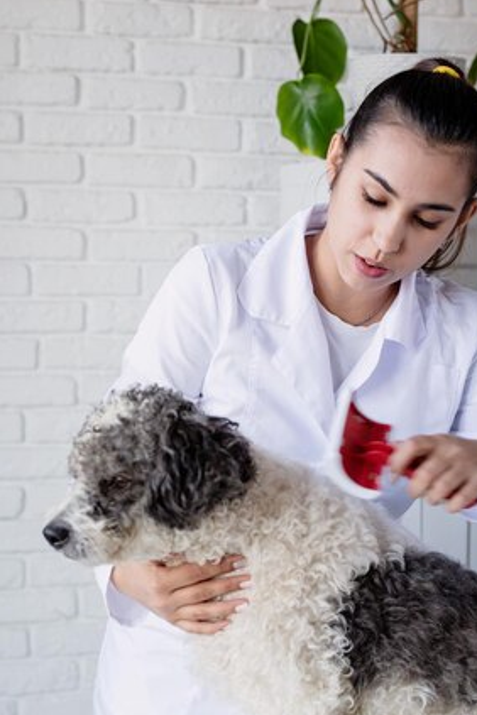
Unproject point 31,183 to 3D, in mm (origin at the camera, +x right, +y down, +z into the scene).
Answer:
(-461, -388, 2471)

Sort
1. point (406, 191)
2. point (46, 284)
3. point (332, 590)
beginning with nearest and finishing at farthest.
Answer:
1. point (332, 590)
2. point (406, 191)
3. point (46, 284)

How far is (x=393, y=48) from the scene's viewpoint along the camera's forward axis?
7.54 ft

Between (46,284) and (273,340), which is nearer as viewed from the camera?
(273,340)

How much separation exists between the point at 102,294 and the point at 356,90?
735 millimetres

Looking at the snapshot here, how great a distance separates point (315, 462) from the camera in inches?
55.8

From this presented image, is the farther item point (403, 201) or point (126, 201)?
point (126, 201)

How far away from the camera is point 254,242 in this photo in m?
1.57

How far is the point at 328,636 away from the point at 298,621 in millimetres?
32

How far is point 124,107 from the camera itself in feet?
8.17

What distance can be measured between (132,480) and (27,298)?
157 centimetres

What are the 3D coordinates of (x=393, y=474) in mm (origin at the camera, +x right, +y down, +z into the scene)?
(148, 112, 1036)

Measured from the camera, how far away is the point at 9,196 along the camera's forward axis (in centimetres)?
246

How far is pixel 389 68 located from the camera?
2.15 m

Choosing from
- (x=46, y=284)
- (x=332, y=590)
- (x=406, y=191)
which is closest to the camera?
(x=332, y=590)

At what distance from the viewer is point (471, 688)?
100 cm

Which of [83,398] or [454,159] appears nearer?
[454,159]

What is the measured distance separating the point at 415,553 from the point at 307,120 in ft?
4.37

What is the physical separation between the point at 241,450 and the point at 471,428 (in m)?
0.50

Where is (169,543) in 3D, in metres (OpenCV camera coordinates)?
(-0.07, 0.18, 1.04)

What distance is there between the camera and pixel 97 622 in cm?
260

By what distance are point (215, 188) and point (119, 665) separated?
1.30m

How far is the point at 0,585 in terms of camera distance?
8.38 ft
